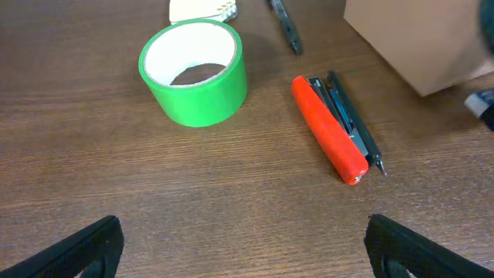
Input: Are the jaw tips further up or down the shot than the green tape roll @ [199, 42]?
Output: down
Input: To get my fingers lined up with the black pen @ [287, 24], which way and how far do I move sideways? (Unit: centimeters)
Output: right by 4.5 centimeters
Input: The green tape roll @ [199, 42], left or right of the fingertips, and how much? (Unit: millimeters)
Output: left by 48 millimeters
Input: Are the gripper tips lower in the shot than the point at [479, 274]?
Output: no
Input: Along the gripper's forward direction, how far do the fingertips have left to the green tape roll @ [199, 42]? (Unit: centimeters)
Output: 19.3 centimeters
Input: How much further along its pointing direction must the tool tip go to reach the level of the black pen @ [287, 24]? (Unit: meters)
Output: 0.241 meters
